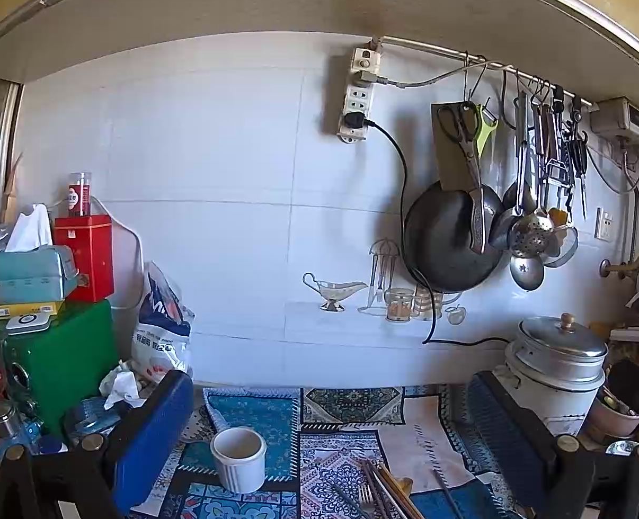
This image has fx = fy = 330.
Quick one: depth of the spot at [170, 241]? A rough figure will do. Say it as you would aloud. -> sixty-six centimetres
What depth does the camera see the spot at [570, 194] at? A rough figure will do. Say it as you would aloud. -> fifty-four centimetres
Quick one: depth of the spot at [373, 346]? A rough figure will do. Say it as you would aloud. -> seventy centimetres
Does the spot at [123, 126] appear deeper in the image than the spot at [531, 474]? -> yes
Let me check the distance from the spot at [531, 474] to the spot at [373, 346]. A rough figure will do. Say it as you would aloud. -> sixty-six centimetres
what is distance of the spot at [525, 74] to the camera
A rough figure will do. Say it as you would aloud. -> fifty-one centimetres
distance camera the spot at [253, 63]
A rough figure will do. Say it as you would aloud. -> fifty-nine centimetres
